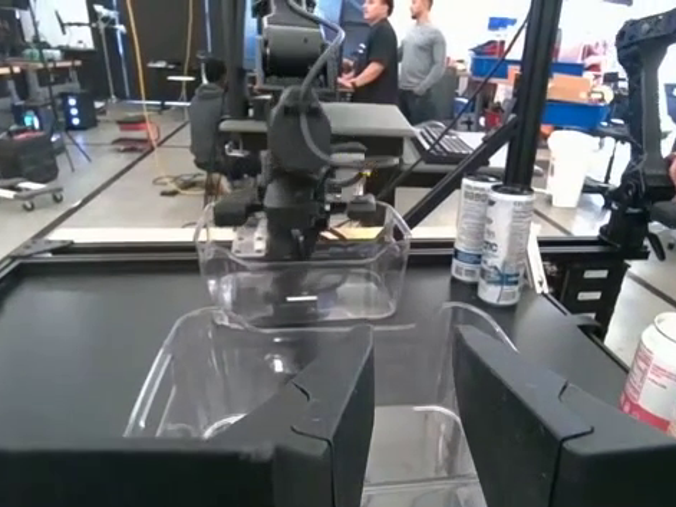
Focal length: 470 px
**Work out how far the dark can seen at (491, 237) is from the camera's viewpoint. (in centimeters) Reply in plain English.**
The estimated depth of the dark can seen at (491, 237) from the camera is 59.9 centimeters.

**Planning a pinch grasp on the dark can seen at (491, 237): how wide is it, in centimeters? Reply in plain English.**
In reality, the dark can seen at (491, 237) is 5.4 centimeters wide.

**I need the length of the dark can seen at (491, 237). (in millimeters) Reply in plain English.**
The true length of the dark can seen at (491, 237), not its pixel size, is 156 millimeters.

